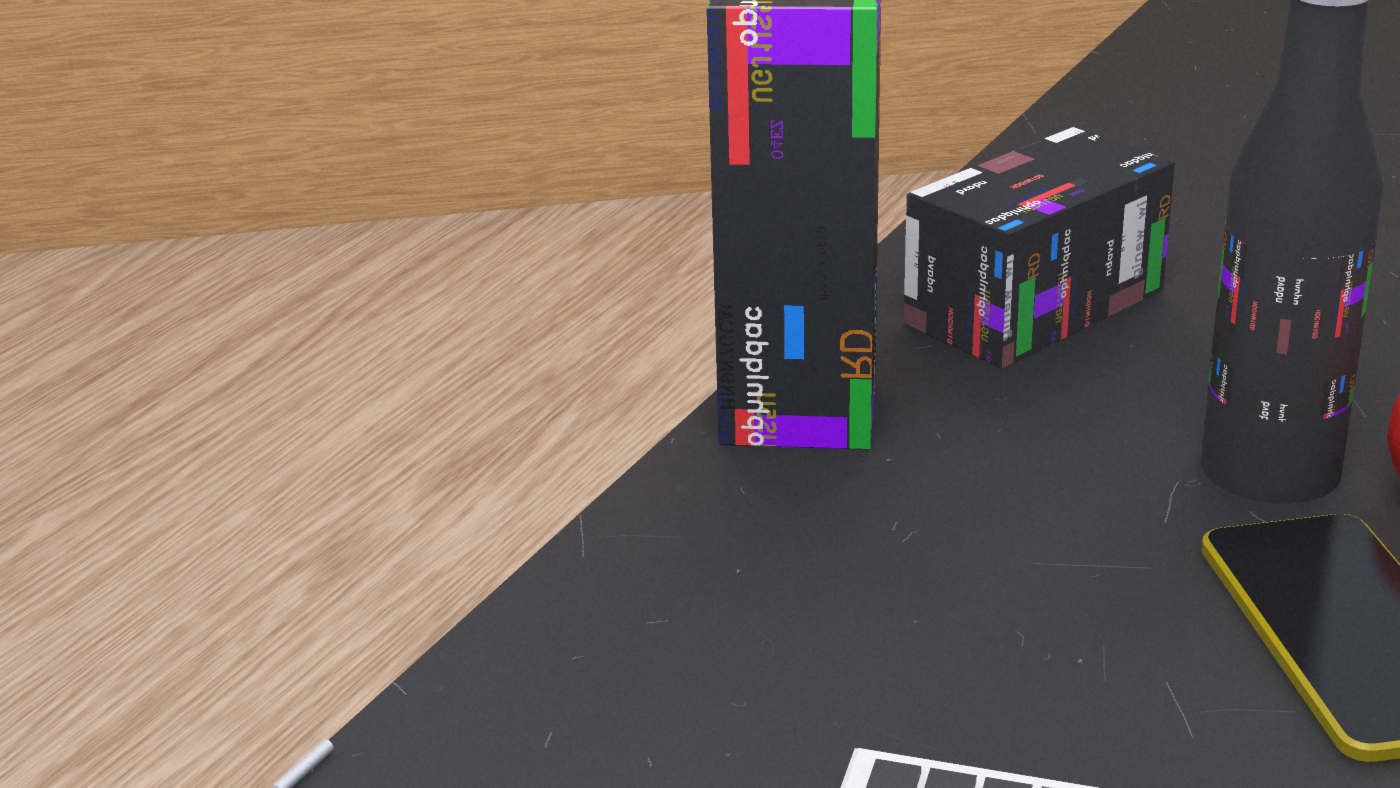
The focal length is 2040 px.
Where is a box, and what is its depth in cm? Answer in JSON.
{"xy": [795, 218], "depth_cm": 86.3}
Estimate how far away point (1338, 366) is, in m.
0.84
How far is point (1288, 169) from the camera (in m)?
0.80
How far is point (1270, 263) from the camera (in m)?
0.82
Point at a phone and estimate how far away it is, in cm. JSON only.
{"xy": [1324, 619], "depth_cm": 77.9}
